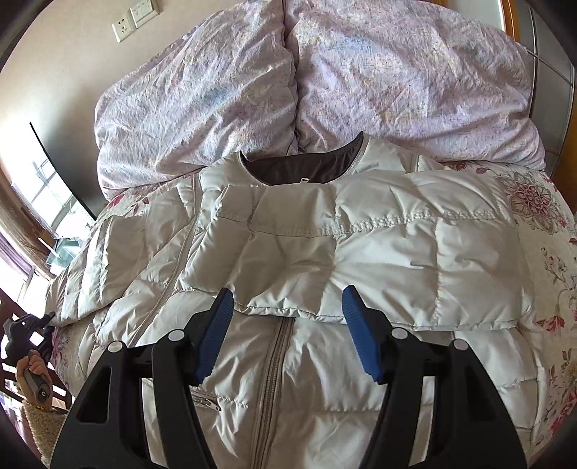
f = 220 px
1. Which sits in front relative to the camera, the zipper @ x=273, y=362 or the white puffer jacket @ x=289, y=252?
The zipper.
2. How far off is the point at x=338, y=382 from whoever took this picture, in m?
0.129 m.
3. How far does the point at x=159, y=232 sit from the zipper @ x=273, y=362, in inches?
10.0 in.
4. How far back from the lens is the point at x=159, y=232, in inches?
11.6 in.
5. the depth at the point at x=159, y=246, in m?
0.281 m.
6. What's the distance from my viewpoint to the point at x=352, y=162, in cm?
28.7 cm.
